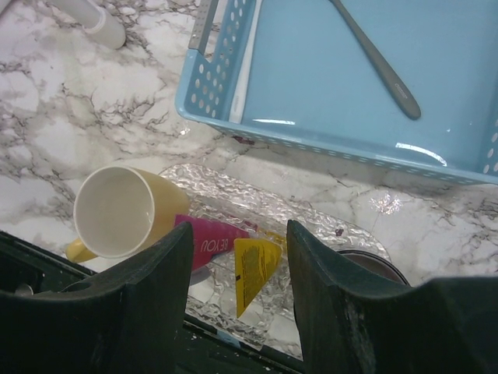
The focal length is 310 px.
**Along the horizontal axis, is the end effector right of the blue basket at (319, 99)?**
nope

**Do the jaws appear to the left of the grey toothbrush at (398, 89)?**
yep

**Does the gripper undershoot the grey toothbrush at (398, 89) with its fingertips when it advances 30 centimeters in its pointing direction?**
nope

